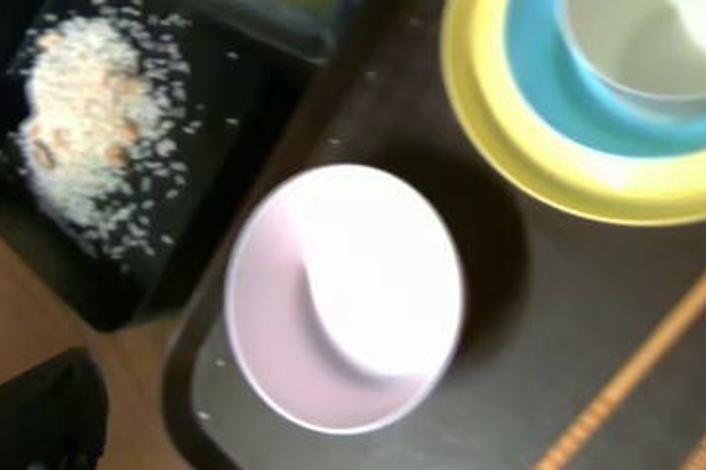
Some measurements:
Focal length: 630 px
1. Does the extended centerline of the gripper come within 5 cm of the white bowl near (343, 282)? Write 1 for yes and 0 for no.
0
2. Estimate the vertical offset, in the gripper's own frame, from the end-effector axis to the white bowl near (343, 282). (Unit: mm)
120 mm down
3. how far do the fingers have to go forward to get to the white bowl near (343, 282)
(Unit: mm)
206 mm
